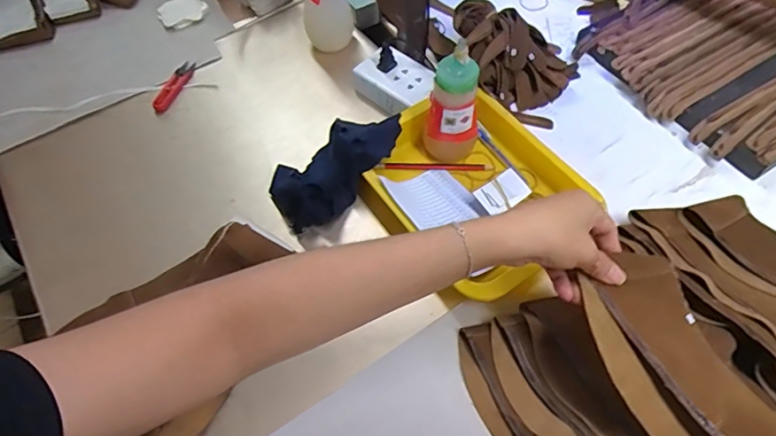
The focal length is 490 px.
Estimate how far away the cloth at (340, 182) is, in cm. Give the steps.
Edges: (279, 212), (400, 116)
Physical span ≈ 18.5 cm
Span in the image = √((400 − 279)² + (212 − 116)²) = 154 px
Depth = focal length × physical span / span in the image = 490 × 18.5 / 154 = 58.9 cm
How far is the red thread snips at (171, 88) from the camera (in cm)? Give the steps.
Edges: (194, 62), (156, 113)
Physical span ≈ 9.3 cm
Span in the image = √((194 − 156)² + (113 − 62)²) = 64 px
Depth = focal length × physical span / span in the image = 490 × 9.3 / 64 = 71.2 cm
